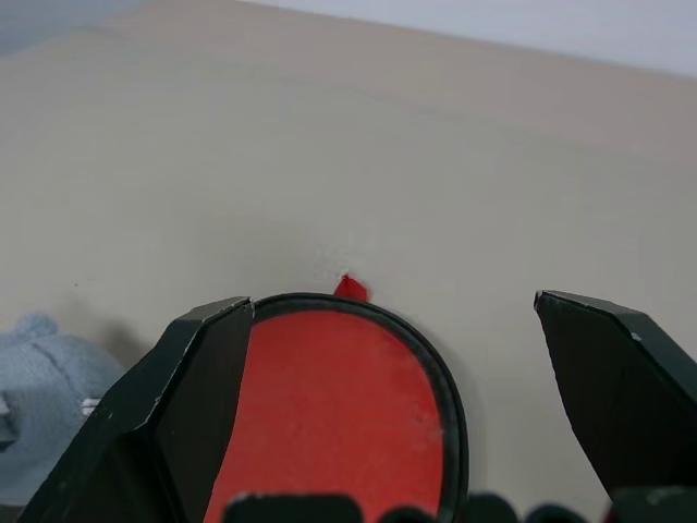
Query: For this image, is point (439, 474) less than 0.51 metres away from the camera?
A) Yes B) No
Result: A) Yes
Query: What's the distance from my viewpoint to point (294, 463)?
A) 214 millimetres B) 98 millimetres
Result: A) 214 millimetres
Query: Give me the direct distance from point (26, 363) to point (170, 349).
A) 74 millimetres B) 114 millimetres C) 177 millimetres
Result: C) 177 millimetres
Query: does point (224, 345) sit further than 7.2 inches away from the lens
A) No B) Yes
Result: A) No
